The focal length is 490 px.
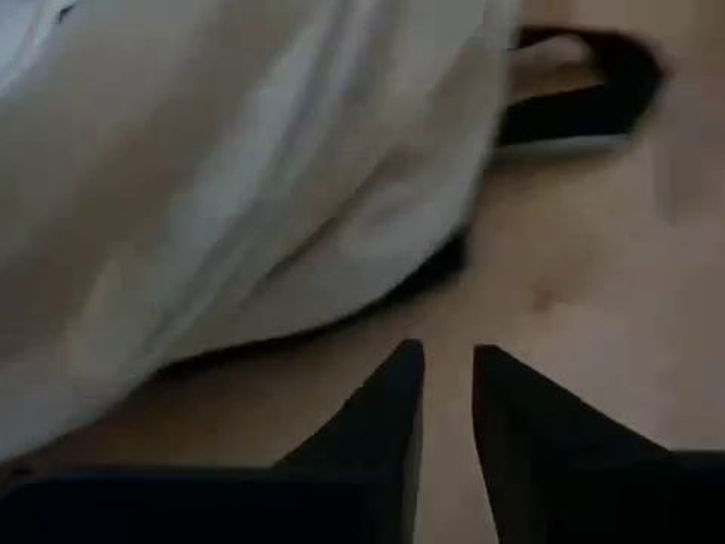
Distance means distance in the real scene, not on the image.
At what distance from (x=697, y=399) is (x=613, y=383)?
2.4 cm

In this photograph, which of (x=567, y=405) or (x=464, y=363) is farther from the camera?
(x=464, y=363)

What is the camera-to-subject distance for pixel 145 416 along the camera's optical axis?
0.19m

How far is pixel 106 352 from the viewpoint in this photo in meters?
0.12

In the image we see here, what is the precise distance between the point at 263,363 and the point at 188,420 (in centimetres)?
3.4

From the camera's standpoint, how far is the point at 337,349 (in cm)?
18.6

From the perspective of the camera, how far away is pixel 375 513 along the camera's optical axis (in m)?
0.04

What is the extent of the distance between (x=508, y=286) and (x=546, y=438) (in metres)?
0.13

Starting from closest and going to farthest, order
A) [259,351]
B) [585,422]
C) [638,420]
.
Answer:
[585,422] < [638,420] < [259,351]

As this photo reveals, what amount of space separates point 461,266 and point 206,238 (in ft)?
0.35

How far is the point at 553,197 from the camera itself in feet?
0.66

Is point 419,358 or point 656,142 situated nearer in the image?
point 419,358

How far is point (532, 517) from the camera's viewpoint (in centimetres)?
6.5

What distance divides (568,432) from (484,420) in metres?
0.03

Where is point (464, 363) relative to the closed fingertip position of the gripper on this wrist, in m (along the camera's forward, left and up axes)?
(0.061, -0.019, -0.012)

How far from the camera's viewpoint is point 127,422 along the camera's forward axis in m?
0.19

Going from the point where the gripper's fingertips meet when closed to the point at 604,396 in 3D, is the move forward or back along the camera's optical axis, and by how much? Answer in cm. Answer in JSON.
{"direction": "forward", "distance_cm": 4.2}

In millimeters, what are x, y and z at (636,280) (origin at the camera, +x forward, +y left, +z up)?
(170, -99, -3)

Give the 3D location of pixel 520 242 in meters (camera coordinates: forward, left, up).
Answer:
(0.192, -0.063, 0.012)

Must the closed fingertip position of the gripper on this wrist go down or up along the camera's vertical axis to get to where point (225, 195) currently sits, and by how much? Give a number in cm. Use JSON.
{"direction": "up", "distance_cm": 3.8}

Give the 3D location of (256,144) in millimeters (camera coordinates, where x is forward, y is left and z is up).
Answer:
(117, 25, 30)

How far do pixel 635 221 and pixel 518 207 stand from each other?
4.5 centimetres

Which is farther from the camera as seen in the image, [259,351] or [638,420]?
[259,351]

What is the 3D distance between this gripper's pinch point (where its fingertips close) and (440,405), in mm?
61

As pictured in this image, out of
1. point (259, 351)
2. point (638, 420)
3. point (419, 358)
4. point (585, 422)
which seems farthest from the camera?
point (259, 351)

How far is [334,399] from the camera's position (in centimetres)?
17.5

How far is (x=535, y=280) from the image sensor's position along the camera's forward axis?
181 mm
